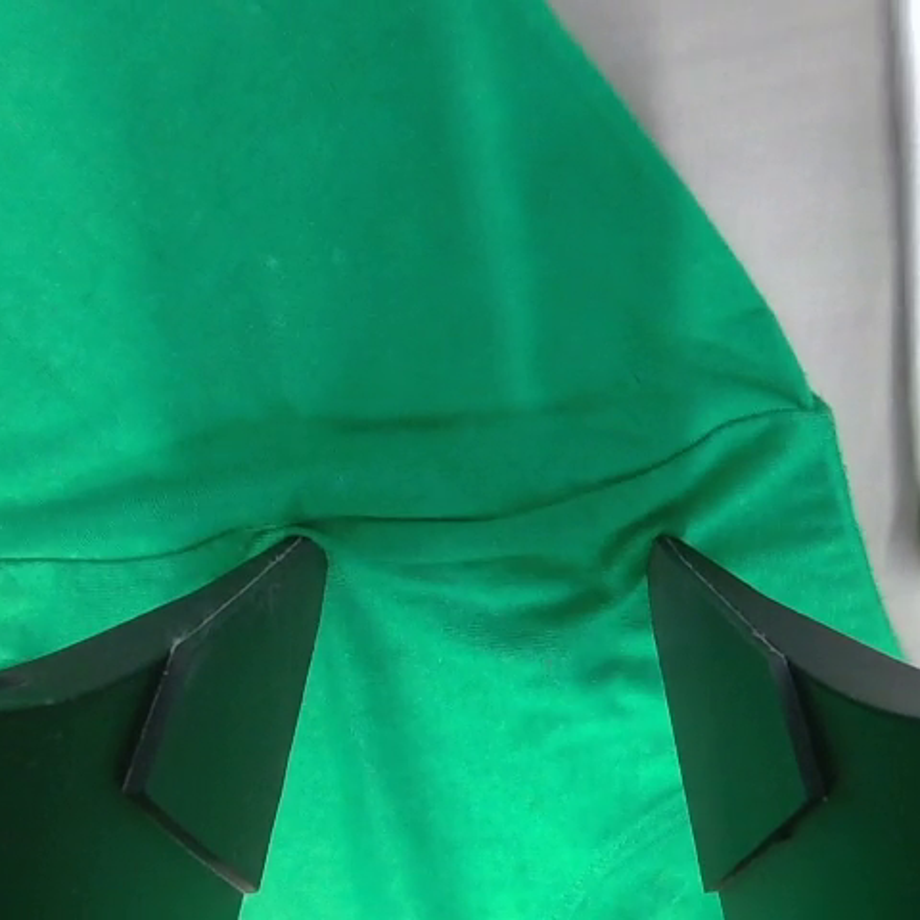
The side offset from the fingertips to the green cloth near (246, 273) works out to 4.0 cm left.
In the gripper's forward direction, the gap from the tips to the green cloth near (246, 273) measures 2.5 cm.
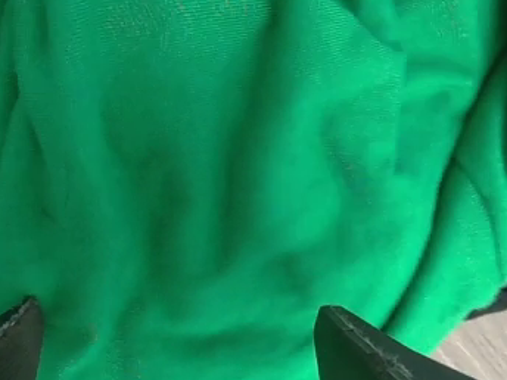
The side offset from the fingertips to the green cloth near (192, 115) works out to 0.3 cm right.
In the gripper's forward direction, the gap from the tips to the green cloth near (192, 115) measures 2.5 cm.
